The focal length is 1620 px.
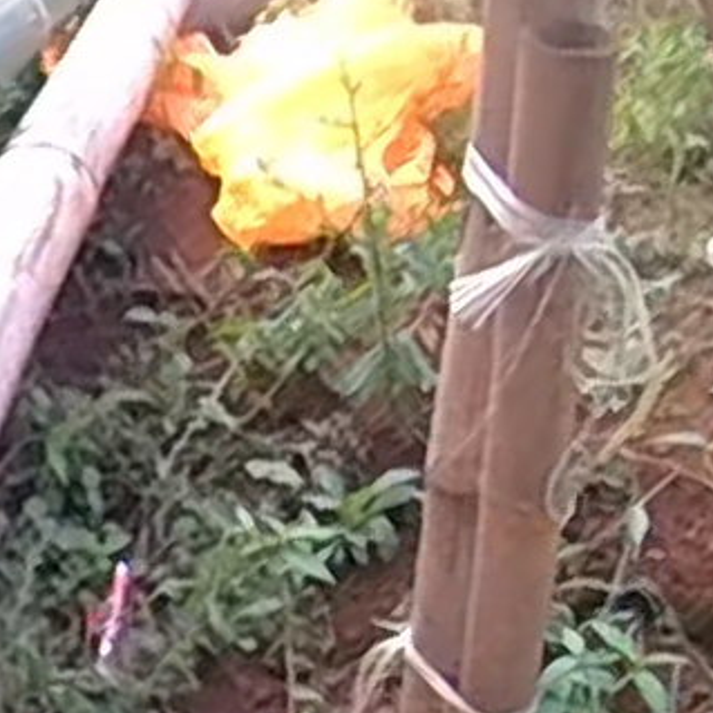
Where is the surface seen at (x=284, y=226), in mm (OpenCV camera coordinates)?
(-69, -126, 1607)

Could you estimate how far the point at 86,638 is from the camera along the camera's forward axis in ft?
4.35

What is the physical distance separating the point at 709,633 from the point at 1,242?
0.63 meters

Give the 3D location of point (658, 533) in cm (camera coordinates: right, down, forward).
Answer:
(23.9, 14.0, 126.9)

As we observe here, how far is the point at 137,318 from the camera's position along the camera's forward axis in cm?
156.6

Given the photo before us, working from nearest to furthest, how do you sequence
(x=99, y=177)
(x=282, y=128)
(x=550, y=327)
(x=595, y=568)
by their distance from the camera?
(x=550, y=327), (x=595, y=568), (x=99, y=177), (x=282, y=128)

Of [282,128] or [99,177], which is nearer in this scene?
[99,177]

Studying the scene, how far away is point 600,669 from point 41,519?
1.709 feet

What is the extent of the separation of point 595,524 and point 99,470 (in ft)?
1.48

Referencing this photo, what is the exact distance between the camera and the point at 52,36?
171.3 cm

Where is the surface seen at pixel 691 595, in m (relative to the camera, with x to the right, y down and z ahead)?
(0.262, 0.187, 1.248)

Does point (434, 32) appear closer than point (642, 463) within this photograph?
No

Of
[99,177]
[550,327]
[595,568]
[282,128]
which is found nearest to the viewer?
[550,327]

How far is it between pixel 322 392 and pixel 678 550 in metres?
0.38

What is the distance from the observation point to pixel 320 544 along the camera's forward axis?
1354 mm

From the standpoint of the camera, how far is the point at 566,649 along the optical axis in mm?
1161

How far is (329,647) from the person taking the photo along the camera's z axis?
1312 mm

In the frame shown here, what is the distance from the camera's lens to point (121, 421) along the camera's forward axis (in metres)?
1.49

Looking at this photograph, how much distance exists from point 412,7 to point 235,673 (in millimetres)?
958

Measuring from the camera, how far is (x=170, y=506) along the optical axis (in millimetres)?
1445

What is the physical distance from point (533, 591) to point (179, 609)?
392 millimetres

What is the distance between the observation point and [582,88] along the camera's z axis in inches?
33.05

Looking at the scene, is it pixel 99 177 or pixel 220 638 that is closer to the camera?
pixel 220 638
